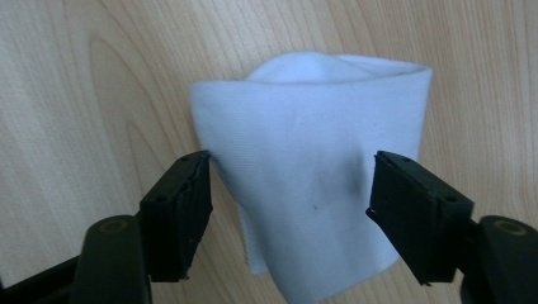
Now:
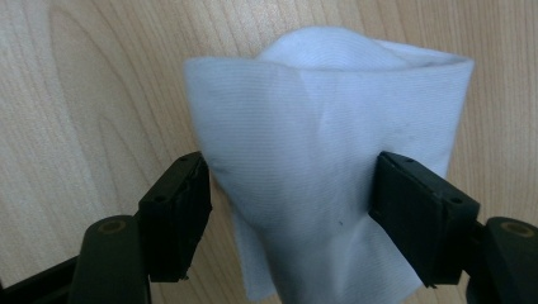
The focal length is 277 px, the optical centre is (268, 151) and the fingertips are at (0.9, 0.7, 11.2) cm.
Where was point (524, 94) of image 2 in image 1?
[476, 96]
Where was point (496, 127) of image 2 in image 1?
[457, 124]
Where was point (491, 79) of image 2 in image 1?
[448, 84]
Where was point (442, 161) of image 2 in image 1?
[412, 154]
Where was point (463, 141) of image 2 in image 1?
[431, 136]
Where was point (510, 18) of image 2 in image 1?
[458, 36]
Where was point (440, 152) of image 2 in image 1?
[409, 147]
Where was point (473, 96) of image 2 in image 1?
[435, 99]
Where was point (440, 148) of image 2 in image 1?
[409, 144]
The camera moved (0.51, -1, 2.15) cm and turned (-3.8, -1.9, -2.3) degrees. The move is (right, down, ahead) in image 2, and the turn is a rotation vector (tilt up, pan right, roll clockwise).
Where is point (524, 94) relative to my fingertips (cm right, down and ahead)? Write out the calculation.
Same point in image 1: (476, 96)
Lens distortion: small
Without the rotation = (476, 96) rotated by (3.8, 1.9, 2.3) degrees = (497, 84)
Shift in x = 497 − 524 = -27 px
Pixels from centre = 497 − 268 = 229 px
Depth = (focal length × move right − pixels from centre × move ahead) / shift = (277 × 0.51 − 229 × 2.15) / (-27) = (141.27 − 492.35) / (-27) = -351.08 / (-27) = 13.0 cm
Right of the camera = (x − centre x) × depth / focal length = (524 − 268) × 13.0 / 277 = 12.0 cm
Down from the camera = (y − centre y) × depth / focal length = (94 − 151) × 13.0 / 277 = -2.7 cm
Offset = (right, down, depth) − fingertips = (12.0, -2.7, 13.0) − (0.9, 0.7, 11.2) = (11.1, -3.4, 1.8) cm
Is that point where the fingertips would close? no
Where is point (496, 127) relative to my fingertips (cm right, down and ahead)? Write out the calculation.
Same point in image 1: (457, 124)
Lens distortion: small
Without the rotation = (457, 124) rotated by (3.8, 1.9, 2.3) degrees = (474, 113)
Shift in x = 474 − 496 = -22 px
Pixels from centre = 474 − 268 = 206 px
Depth = (focal length × move right − pixels from centre × move ahead) / shift = (277 × 0.51 − 206 × 2.15) / (-22) = (141.27 − 442.9) / (-22) = -301.63 / (-22) = 13.7 cm
Right of the camera = (x − centre x) × depth / focal length = (496 − 268) × 13.7 / 277 = 11.3 cm
Down from the camera = (y − centre y) × depth / focal length = (127 − 151) × 13.7 / 277 = -1.2 cm
Offset = (right, down, depth) − fingertips = (11.3, -1.2, 13.7) − (0.9, 0.7, 11.2) = (10.4, -1.9, 2.5) cm
Is that point where the fingertips would close? no
